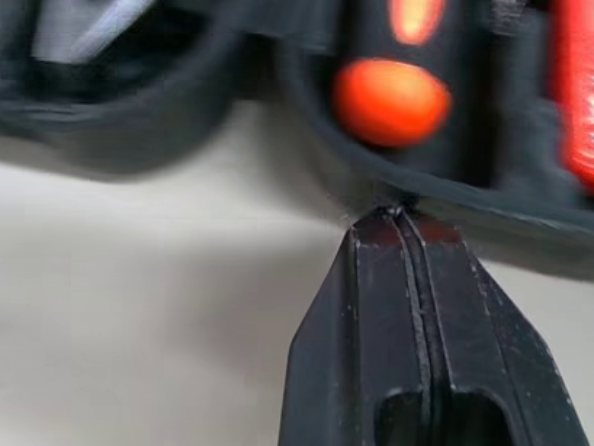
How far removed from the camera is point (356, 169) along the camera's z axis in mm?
100

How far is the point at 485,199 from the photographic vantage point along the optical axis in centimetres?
9.6

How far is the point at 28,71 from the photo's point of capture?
0.376ft

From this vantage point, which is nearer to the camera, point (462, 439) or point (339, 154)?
point (462, 439)

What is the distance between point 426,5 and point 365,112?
0.091ft

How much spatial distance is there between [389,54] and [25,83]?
7.0 centimetres

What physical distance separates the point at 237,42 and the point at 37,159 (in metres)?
0.047

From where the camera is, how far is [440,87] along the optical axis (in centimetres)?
10.8

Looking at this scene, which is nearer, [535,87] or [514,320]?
[514,320]

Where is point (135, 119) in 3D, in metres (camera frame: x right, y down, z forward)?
(-0.030, -0.020, 0.111)

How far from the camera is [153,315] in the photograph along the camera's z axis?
0.109 m

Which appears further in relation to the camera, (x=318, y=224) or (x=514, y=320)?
(x=318, y=224)

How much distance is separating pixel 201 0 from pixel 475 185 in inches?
2.63

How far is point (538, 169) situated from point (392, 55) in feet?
0.113

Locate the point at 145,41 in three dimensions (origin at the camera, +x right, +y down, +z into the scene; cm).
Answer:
(-3.1, -3.7, 11.9)

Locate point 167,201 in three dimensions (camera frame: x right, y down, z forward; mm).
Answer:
(-25, -4, 116)

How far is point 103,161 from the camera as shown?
11.9 centimetres

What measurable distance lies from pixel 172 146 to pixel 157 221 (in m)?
0.016

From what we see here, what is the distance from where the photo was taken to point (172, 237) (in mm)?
114

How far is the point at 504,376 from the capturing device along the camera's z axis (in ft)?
0.196

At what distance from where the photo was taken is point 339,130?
0.107 meters
